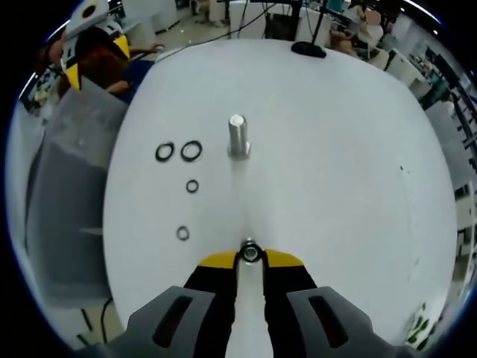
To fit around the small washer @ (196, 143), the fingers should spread 4cm.
